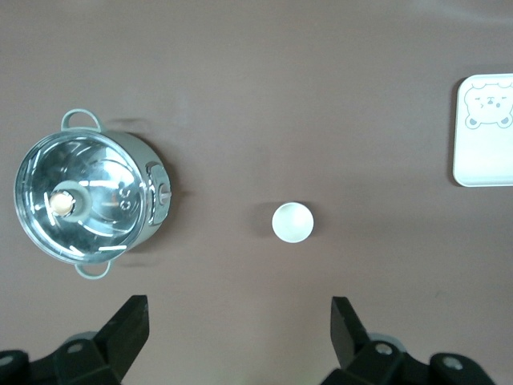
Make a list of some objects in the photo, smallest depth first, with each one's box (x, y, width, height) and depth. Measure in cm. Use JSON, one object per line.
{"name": "white round object", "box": [50, 192, 25, 24], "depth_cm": 49.0}
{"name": "electric cooking pot", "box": [14, 109, 158, 170], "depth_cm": 51.6}
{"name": "white round object", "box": [272, 202, 42, 41], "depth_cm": 58.7}
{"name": "white rectangular tray", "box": [453, 74, 60, 113], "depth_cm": 62.6}

